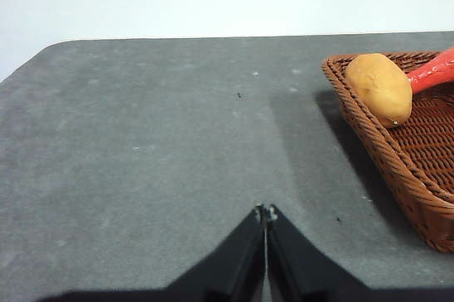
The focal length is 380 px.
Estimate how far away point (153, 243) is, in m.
0.281
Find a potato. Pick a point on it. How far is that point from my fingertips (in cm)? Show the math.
Where the fingertips would meet: at (265, 217), depth ≈ 13.3 cm
Potato: at (376, 79), depth ≈ 38.2 cm
Forward = object depth − fingertip depth = 38.2 − 13.3 = 24.9 cm
Right of the fingertips ≈ 11.2 cm
Down from the fingertips ≈ -9.0 cm
Distance = √(forward² + right² + down²) = √(24.9² + 11.2² + (-9.0)²) = 28.7 cm
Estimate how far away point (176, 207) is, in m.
0.315
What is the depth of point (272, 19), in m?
0.722
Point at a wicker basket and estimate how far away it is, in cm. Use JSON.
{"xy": [451, 165], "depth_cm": 35.4}
